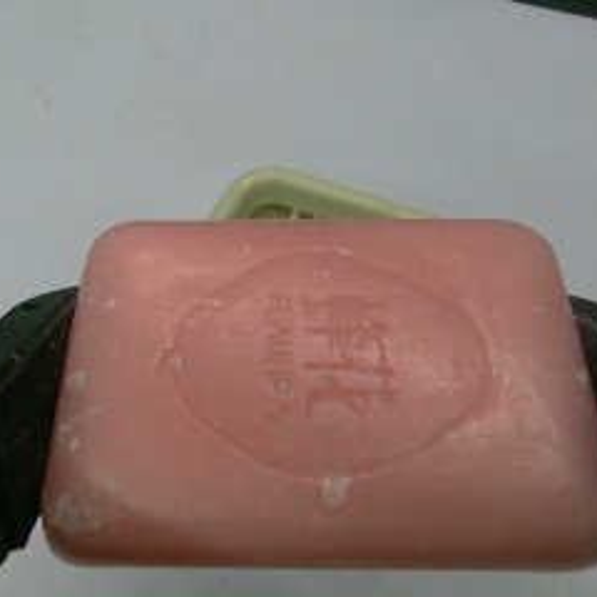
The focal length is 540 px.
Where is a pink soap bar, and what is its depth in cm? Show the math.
Pixel: (327, 414)
Opposite edges: (60, 394), (590, 394)
Span in pixels = 590 - 60 = 530 px
Real span ~ 7.3 cm
Distance = focal length * real span / span in pixels = 540 * 7.3 / 530 = 7.4 cm
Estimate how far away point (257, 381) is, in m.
0.07
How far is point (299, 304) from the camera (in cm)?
7.9
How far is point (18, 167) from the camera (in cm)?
27.5
